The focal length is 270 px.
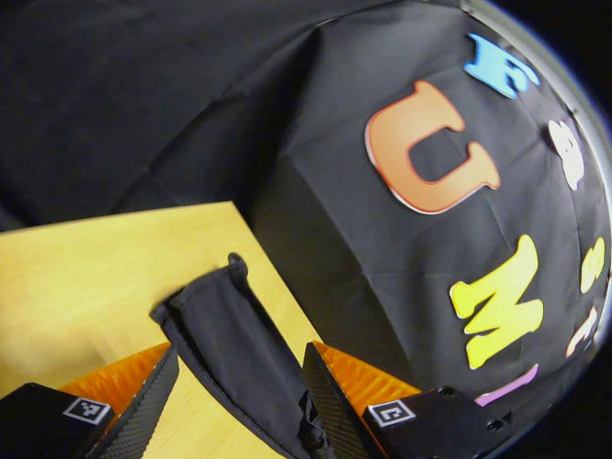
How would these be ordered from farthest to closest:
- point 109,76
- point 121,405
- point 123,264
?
point 109,76 → point 123,264 → point 121,405

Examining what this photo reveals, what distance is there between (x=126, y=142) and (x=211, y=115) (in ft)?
0.694

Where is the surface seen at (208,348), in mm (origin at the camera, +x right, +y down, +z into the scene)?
(-108, 159, 258)

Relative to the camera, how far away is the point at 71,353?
12.2 centimetres

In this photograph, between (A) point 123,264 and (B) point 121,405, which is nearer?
(B) point 121,405

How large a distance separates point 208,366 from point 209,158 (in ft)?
1.746

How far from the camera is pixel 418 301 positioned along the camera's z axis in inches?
21.06

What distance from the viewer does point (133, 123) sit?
1.414 ft

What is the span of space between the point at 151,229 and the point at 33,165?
1.396ft

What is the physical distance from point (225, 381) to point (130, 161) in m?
0.574

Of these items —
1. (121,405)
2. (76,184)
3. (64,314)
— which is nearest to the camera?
(121,405)

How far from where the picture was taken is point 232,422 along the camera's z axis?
0.719ft

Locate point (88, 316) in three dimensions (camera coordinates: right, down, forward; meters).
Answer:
(-0.191, 0.089, 0.159)

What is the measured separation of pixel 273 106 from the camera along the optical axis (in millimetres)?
535

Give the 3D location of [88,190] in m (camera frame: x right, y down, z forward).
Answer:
(-0.536, -0.125, 0.480)

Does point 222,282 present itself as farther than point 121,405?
Yes

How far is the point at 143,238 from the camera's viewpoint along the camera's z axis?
288 mm

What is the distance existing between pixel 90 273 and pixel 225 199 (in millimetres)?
446

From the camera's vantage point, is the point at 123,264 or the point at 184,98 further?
the point at 184,98

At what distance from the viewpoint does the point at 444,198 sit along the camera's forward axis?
0.516 metres

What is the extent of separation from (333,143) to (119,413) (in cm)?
57.6

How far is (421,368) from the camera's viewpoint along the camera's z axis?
547mm

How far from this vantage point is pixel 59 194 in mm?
430
